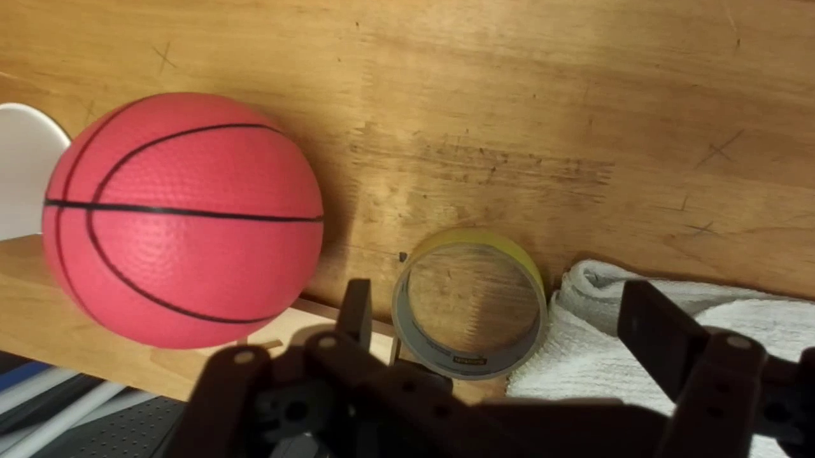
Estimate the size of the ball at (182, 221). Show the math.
Physical span ≈ 10.4 cm
Endpoints: (182, 93), (182, 348)
Span in the image = 348 - 93 = 255 px
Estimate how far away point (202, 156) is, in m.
0.18
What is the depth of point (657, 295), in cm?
14.2
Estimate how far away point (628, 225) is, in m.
0.23
